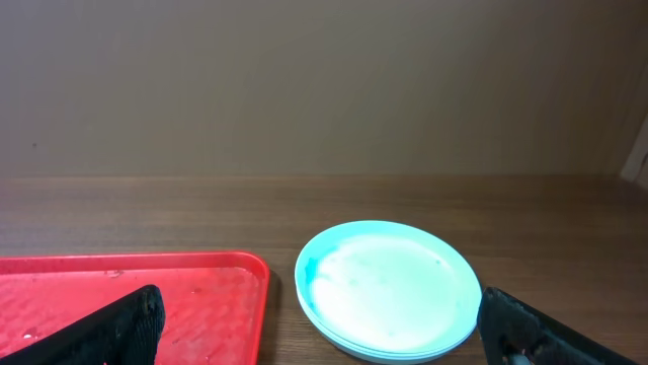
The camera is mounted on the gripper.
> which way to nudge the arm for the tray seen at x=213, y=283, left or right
It's left for the tray seen at x=213, y=283.
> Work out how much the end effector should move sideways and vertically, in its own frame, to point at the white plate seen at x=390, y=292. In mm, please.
Move 70 millimeters right and 175 millimeters down.
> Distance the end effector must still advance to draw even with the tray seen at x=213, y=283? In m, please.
It's 0.210 meters.
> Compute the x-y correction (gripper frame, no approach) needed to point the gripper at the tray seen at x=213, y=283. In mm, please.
It's 121 millimeters left and 182 millimeters down.
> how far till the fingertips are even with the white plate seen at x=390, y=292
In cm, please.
19.0 centimeters.
